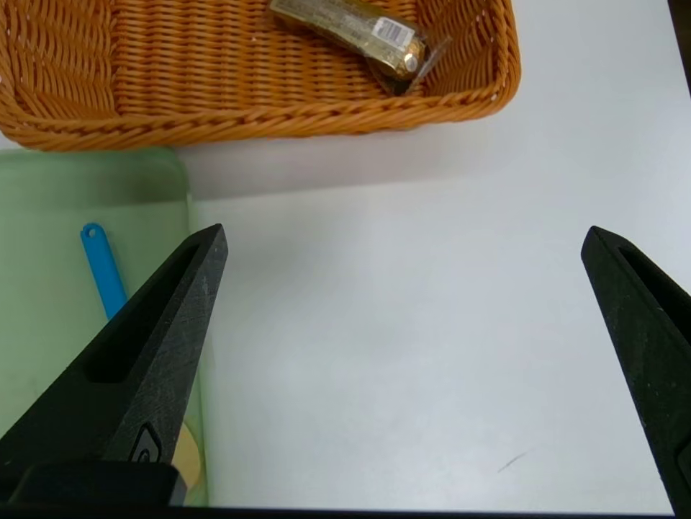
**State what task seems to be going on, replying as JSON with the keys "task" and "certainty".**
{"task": "possibly moving items between containers on a white surface; the gripper is open and holds nothing", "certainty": "low"}

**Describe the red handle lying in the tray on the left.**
The handle in the tray is blue, not red, and it has a small hole near its end.

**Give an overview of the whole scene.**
A white surface is seen from above between two black gripper fingers. An orange-brown wicker basket holding a shiny gold package with a barcode label sits at the top, and a pale green tray with a blue-handled item and a partly hidden yellowish object is on the left.

**Which is nearer to us in this shot, the surface at (628, 59) or the surface at (288, 475)?**
The surface at (288, 475).

**Does the snack packet seen at (360, 29) sit beyond the 10 cm mark from the camera? Reply YES or NO.**
YES.

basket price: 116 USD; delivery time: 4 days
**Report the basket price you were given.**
The basket price given is 116 USD.

